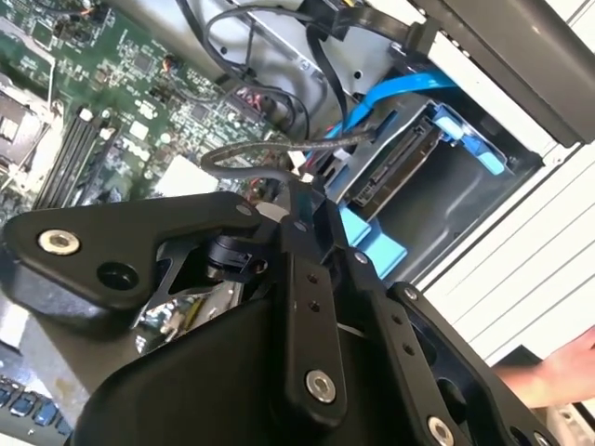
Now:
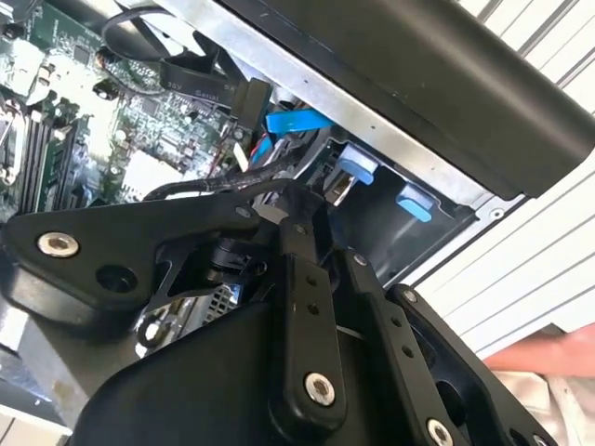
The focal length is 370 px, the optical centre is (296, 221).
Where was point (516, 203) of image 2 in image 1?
[573, 150]
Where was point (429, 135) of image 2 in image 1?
[517, 90]
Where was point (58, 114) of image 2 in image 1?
[104, 116]
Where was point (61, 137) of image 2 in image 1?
[106, 137]
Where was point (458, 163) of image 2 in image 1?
[535, 114]
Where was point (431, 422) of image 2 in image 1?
on the gripper
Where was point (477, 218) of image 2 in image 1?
[543, 164]
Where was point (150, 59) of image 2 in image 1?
[207, 71]
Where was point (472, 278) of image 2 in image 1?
[473, 289]
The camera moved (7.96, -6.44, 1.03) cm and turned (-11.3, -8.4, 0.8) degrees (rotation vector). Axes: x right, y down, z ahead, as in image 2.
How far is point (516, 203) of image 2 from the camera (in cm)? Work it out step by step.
In image 1: (573, 150)
Lens distortion: small
Without the rotation = (573, 150) rotated by (11.3, 8.4, -0.8) degrees = (691, 48)
Shift in x = 691 − 516 = 175 px
Pixels from centre = 691 − 296 = 395 px
Depth = (focal length × move right − pixels from centre × move ahead) / shift = (370 × 7.96 − 395 × 1.03) / 175 = (2945.2 − 406.85) / 175 = 2538.35 / 175 = 14.5 cm
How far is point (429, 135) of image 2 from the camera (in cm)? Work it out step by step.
In image 1: (517, 90)
Lens distortion: small
Without the rotation = (517, 90) rotated by (11.3, 8.4, -0.8) degrees = (626, -26)
Shift in x = 626 − 429 = 197 px
Pixels from centre = 626 − 296 = 330 px
Depth = (focal length × move right − pixels from centre × move ahead) / shift = (370 × 7.96 − 330 × 1.03) / 197 = (2945.2 − 339.9) / 197 = 2605.3 / 197 = 13.2 cm
